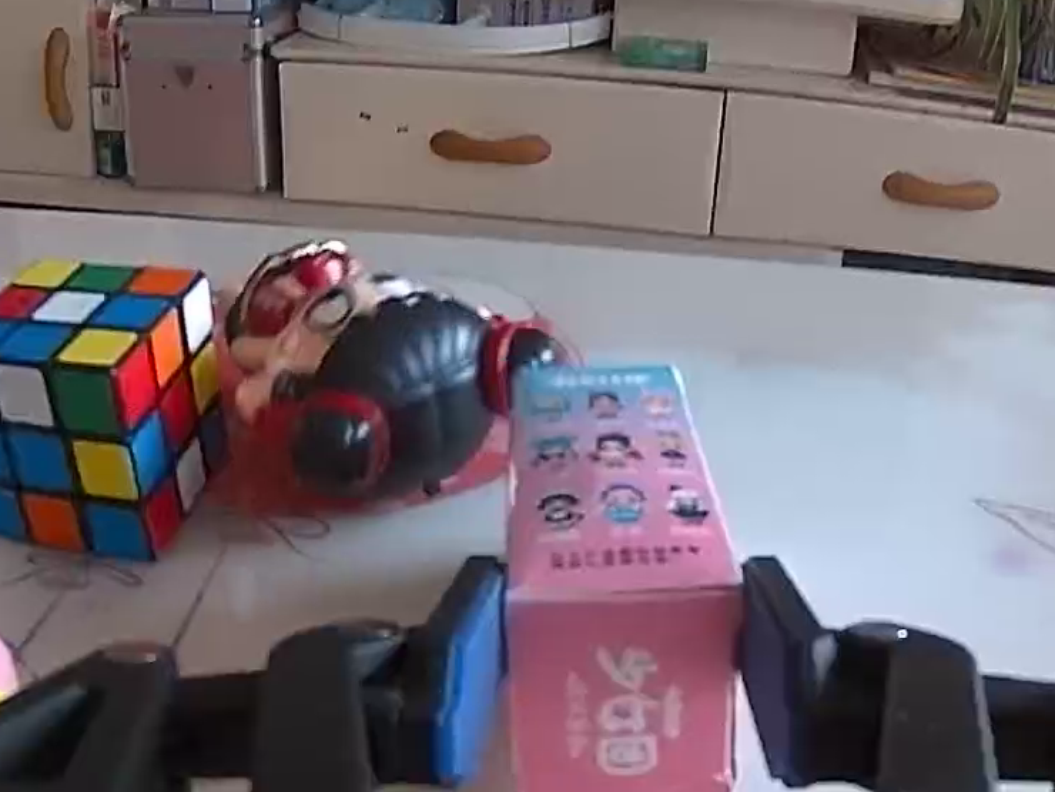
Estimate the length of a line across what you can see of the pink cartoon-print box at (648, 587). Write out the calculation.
True size ≈ 2.6 cm
Opposite edges: (508, 587), (737, 587)
Size in pixels = 737 - 508 = 229 px
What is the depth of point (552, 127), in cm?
118.8
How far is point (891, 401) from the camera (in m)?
0.30
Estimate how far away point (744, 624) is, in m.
0.11
